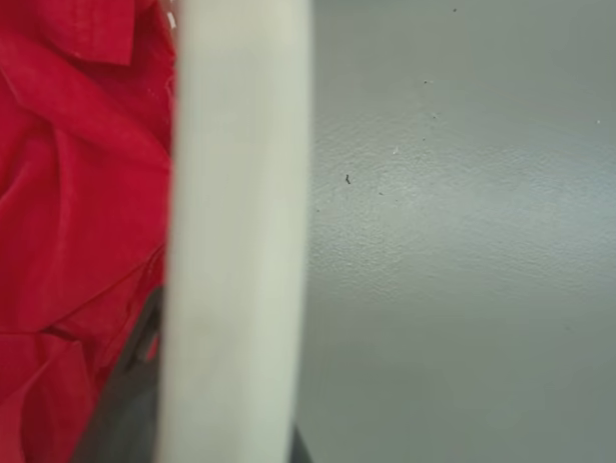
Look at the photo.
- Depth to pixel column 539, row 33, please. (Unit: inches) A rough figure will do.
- 8 in.
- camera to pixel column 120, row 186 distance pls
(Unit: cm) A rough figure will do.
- 15 cm.
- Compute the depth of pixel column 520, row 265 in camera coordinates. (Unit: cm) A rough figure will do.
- 20 cm.
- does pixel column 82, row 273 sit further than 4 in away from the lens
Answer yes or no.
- Yes.
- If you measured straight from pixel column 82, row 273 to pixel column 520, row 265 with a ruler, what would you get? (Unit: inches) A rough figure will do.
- 6 in.
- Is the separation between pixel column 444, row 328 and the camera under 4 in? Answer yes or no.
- No.
